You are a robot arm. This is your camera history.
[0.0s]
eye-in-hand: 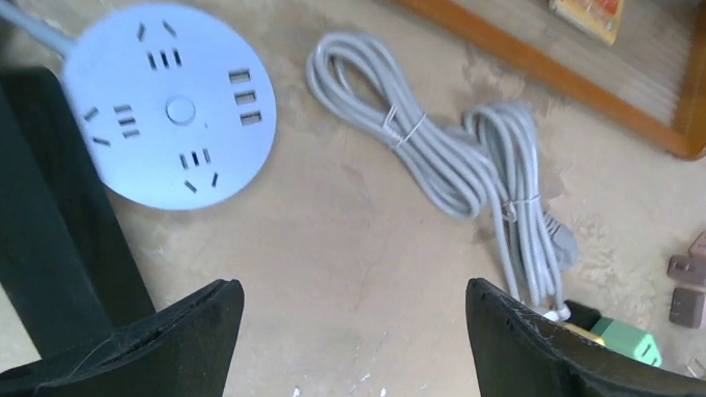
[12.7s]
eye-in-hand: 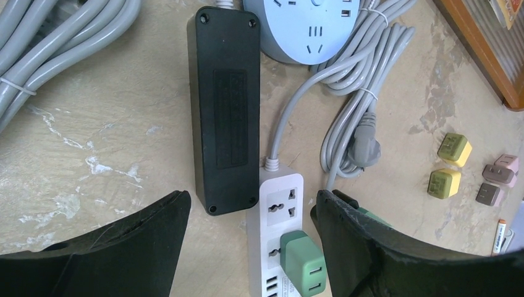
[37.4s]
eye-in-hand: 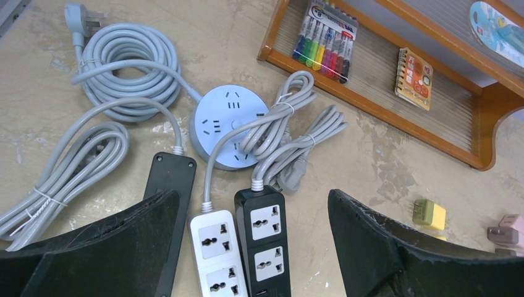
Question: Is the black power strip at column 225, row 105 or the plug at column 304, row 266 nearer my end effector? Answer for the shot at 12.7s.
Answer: The black power strip sits closer.

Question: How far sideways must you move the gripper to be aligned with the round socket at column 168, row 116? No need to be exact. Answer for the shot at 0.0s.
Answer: 102mm left or so.

